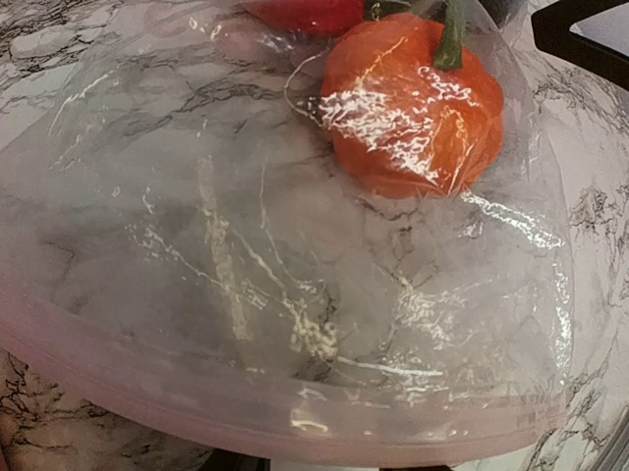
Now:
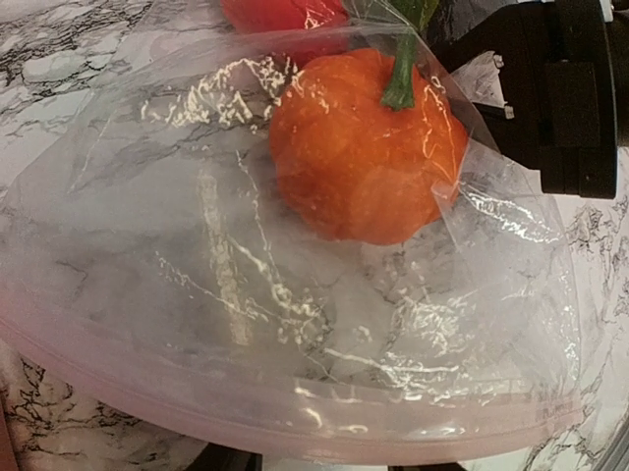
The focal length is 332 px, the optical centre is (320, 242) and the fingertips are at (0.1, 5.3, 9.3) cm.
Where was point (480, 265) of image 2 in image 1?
[487, 243]
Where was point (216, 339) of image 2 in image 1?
[211, 323]
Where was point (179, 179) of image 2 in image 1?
[173, 150]
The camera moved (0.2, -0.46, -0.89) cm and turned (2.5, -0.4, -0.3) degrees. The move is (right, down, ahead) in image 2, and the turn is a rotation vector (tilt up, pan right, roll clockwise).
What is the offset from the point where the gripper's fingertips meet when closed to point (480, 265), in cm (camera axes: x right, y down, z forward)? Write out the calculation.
Match in image 1: (487, 243)
Lens distortion: too large to triangulate
Depth by eye ≈ 16.8 cm
Right of the camera ≈ 8.8 cm
Down from the camera ≈ 1.3 cm
Offset = (right, down, depth) − fingertips = (8.8, 1.3, 16.8) − (0.1, 5.3, 9.3) = (8.7, -4.0, 7.5) cm
Between the fingers? no
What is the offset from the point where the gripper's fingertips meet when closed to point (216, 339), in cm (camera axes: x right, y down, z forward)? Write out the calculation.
Match in image 1: (211, 323)
Lens distortion: small
With the camera's turn undone = (211, 323) rotated by (-2.5, 0.4, 0.3) degrees = (212, 338)
Shift in x = 212 − 216 = -4 px, too small to triangulate
Depth by eye ≈ 11.9 cm
Right of the camera ≈ -4.0 cm
Down from the camera ≈ 3.7 cm
Offset = (right, down, depth) − fingertips = (-4.0, 3.7, 11.9) − (0.1, 5.3, 9.3) = (-4.1, -1.6, 2.6) cm
Between the fingers? no
